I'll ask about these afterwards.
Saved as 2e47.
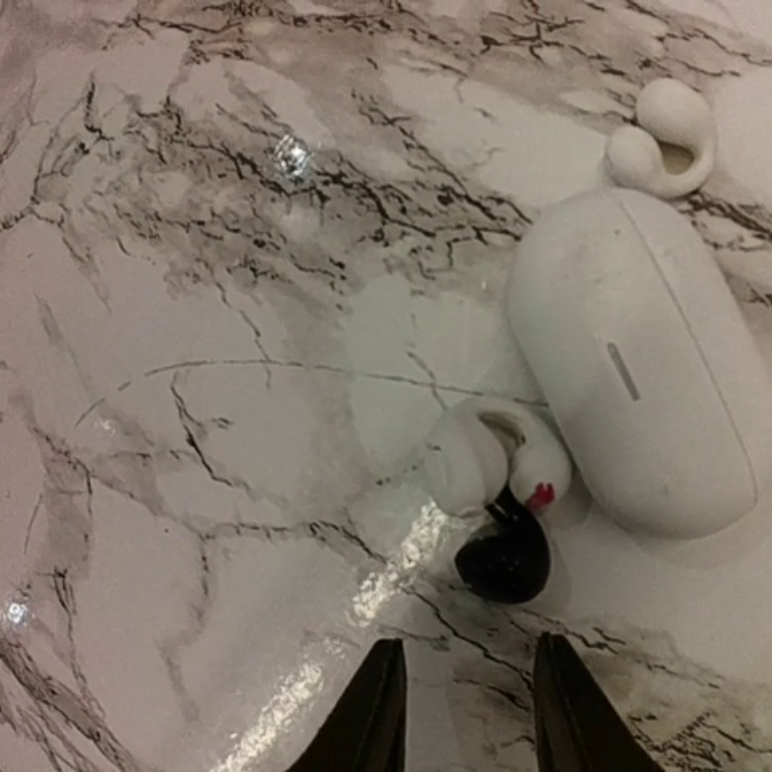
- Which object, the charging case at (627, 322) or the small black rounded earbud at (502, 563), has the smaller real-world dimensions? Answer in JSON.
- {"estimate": "small black rounded earbud"}
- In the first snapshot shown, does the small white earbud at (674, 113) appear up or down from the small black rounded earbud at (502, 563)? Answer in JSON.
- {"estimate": "up"}
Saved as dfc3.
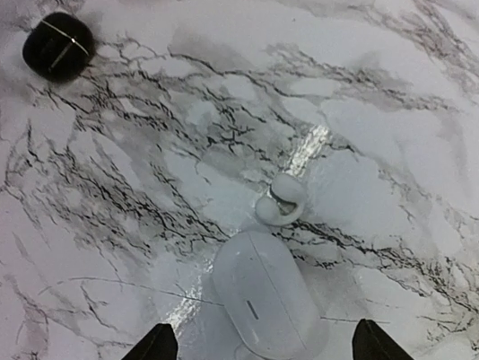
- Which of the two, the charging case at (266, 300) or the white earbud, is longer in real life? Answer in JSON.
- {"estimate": "charging case"}
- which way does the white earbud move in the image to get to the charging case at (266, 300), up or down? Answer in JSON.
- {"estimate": "down"}
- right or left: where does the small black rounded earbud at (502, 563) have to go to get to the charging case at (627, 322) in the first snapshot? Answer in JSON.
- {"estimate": "right"}
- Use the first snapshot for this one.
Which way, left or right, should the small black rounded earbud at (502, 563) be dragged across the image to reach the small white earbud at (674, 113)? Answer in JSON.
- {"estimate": "right"}
